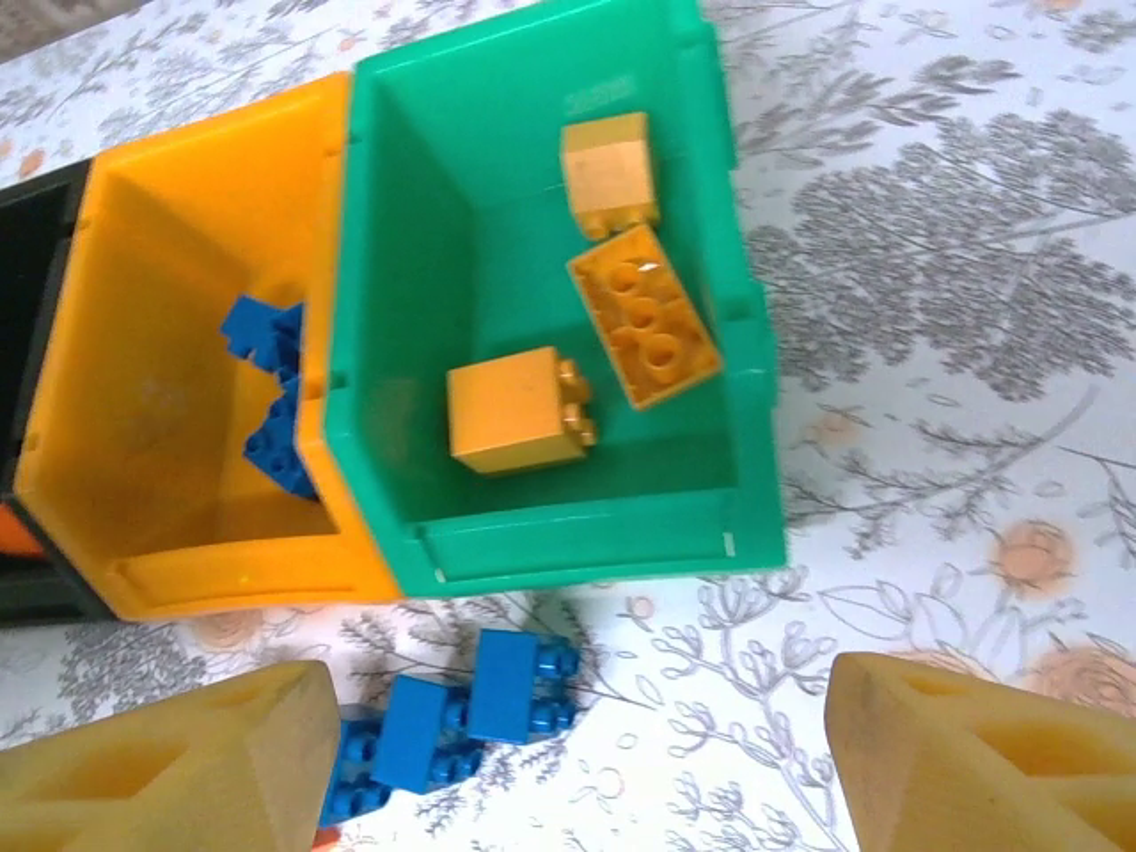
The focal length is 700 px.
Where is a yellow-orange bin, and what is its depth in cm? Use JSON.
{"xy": [210, 212], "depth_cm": 29.4}
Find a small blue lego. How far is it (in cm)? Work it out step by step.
Pixel: (519, 702)
Edge pixels: (519, 742), (529, 632)
Size in pixels = sqrt((529 - 519)^2 + (742 - 632)^2) = 110 px
Real size ≈ 3.1 cm
Depth = focal length * real size / size in pixels = 700 * 3.1 / 110 = 19.7 cm
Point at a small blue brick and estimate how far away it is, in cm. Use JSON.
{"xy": [357, 794], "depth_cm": 21.7}
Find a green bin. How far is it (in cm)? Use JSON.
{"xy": [458, 229], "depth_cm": 28.1}
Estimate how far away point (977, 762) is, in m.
0.06
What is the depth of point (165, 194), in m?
0.28
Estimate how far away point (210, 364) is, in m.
0.30
